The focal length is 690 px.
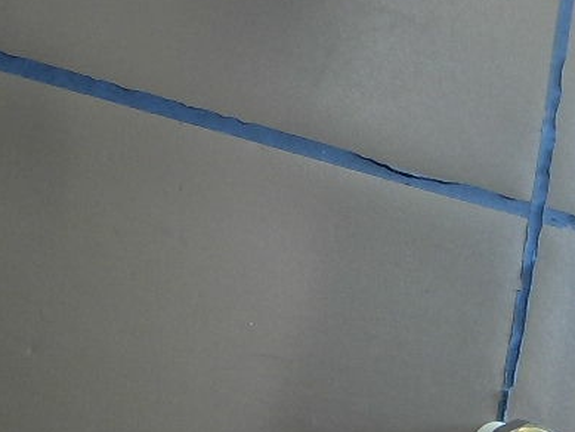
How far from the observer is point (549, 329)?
0.412 meters

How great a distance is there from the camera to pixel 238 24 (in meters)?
0.377

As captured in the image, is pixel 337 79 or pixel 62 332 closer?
pixel 62 332

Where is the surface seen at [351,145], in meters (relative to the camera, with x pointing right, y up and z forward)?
(0.035, 0.039, 0.388)

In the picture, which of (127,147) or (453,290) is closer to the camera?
(127,147)

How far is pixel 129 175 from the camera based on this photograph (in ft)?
1.147

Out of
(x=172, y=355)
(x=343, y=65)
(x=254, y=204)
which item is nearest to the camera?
(x=172, y=355)

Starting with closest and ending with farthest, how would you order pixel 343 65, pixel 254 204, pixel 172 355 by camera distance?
pixel 172 355 < pixel 254 204 < pixel 343 65

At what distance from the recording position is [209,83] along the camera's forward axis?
1.208ft

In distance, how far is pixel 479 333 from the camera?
1.306 ft

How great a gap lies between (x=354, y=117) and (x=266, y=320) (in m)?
0.123

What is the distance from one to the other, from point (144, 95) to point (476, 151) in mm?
194

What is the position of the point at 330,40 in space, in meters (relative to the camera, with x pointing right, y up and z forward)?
(0.024, 0.098, 0.392)

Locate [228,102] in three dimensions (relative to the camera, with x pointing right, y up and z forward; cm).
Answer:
(-3.2, 6.1, 37.0)

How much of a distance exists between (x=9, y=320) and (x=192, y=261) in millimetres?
95

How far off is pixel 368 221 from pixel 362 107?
0.064 meters

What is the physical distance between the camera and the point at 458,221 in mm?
403

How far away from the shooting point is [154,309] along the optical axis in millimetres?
345

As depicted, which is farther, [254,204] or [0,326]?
[254,204]

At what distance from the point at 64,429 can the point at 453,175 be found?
253mm

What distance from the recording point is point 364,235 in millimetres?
384

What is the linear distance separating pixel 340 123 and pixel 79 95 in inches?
5.59

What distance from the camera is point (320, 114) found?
1.263ft
